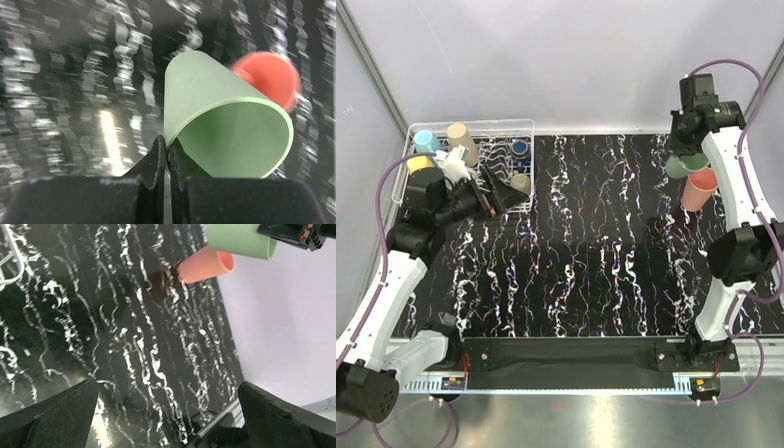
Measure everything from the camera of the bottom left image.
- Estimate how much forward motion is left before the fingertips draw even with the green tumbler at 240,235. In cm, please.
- 39cm
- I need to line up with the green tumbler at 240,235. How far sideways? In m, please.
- Right by 0.13m
